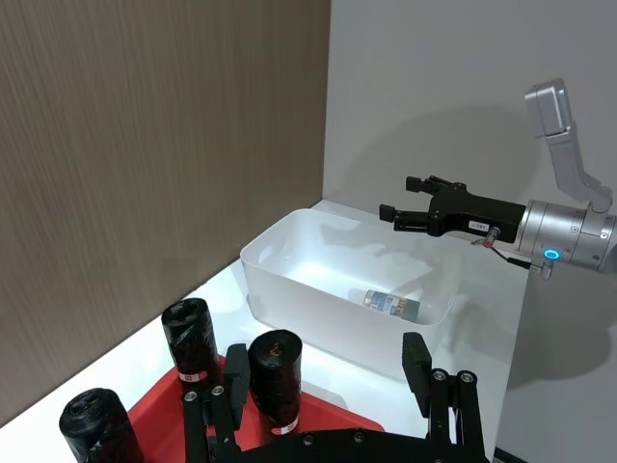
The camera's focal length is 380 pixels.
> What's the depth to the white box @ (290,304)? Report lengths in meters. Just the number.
0.533
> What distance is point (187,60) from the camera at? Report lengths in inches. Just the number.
20.4
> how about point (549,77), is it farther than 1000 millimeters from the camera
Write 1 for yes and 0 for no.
0
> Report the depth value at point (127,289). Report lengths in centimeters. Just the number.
54.3
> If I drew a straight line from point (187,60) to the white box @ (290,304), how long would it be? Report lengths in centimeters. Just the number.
36.6
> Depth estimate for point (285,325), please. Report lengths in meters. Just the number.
0.567
